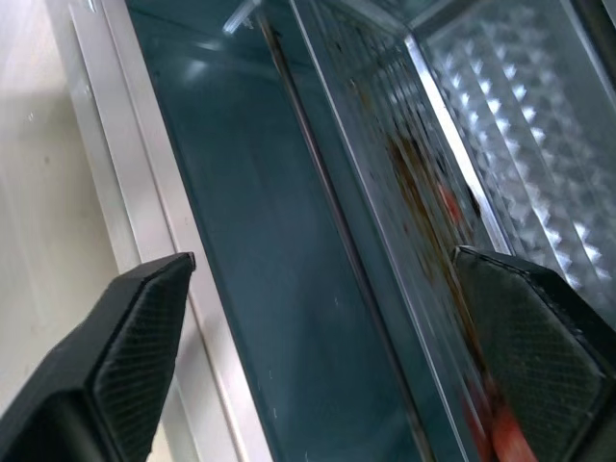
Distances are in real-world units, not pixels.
| est. distance point (x=124, y=364) to point (x=500, y=310) | 7.5 centimeters |
| est. distance point (x=552, y=372) to point (x=128, y=258) | 10.9 centimeters |
| est. distance point (x=119, y=392) to point (x=535, y=232) | 28.7 centimeters |
| measured depth of point (x=128, y=258) | 11.5 centimeters |
| how much farther point (x=565, y=166) is than point (x=119, y=392) | 19.8 centimeters |
| point (x=500, y=310) compared to point (x=535, y=232), nearer | point (x=500, y=310) |
| depth to point (x=124, y=364) | 6.3 centimeters |
| depth of point (x=552, y=372) | 6.6 centimeters |
